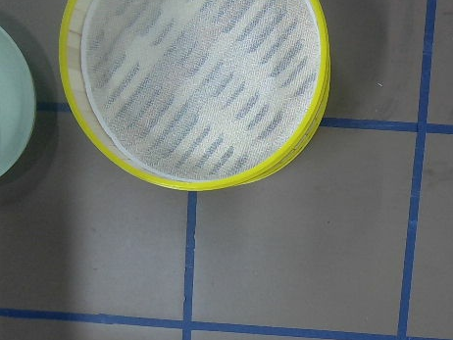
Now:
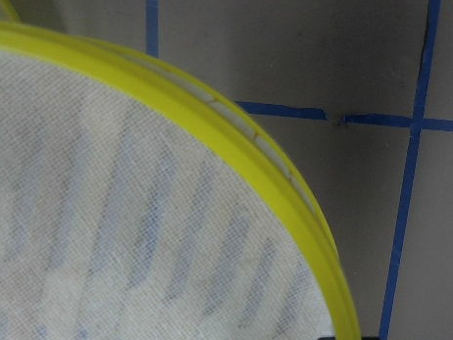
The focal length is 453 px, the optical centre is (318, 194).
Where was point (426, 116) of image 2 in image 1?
out of view
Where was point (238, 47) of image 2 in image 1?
out of view
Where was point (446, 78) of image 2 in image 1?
out of view
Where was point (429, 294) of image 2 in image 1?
out of view
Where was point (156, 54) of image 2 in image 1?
[427, 91]
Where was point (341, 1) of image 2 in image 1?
out of view
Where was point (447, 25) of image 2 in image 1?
out of view
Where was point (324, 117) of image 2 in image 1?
out of view
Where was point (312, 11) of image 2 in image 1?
out of view
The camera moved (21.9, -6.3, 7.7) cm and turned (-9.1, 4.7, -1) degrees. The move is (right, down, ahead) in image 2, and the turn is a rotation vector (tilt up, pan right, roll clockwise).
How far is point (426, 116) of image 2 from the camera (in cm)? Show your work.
In image 1: out of view, so can't triangulate
Depth by eye: about 41.4 cm
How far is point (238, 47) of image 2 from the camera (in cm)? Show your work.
In image 1: out of view, so can't triangulate
Depth by eye: about 39.0 cm
